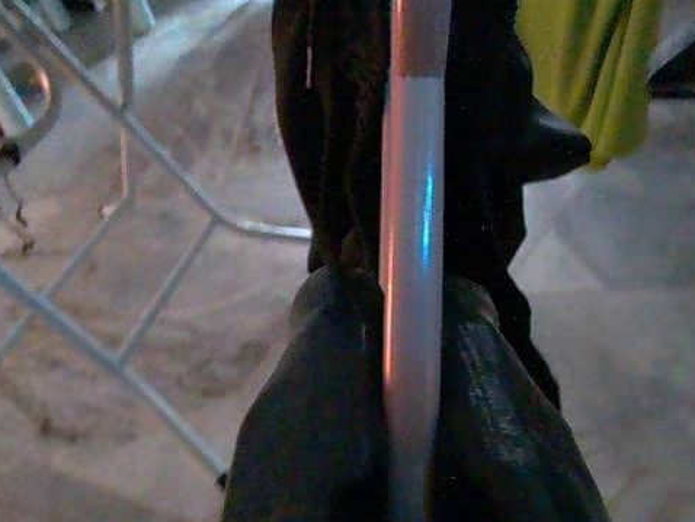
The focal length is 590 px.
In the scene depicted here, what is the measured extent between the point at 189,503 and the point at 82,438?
8.98 inches

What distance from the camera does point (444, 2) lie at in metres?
0.068

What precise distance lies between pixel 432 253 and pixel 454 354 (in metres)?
0.012

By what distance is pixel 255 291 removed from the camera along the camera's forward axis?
3.552ft

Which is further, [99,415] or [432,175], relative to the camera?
[99,415]

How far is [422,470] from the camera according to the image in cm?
6.1

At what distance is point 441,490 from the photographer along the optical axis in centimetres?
6.0

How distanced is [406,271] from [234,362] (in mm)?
945

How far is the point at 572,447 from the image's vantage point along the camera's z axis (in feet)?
0.197

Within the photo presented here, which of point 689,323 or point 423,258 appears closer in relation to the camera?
point 423,258

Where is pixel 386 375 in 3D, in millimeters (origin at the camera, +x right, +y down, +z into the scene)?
(4, 12, 63)

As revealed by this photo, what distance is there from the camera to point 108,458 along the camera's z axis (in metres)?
0.890

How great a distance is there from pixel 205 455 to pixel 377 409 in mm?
822

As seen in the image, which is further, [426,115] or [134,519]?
[134,519]

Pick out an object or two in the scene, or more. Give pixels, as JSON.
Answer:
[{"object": "hanger", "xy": [415, 210]}]

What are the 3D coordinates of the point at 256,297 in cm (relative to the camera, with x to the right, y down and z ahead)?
(-16.5, 6.6, 107.0)

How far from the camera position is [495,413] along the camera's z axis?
0.060 m

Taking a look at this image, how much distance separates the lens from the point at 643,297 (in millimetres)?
939
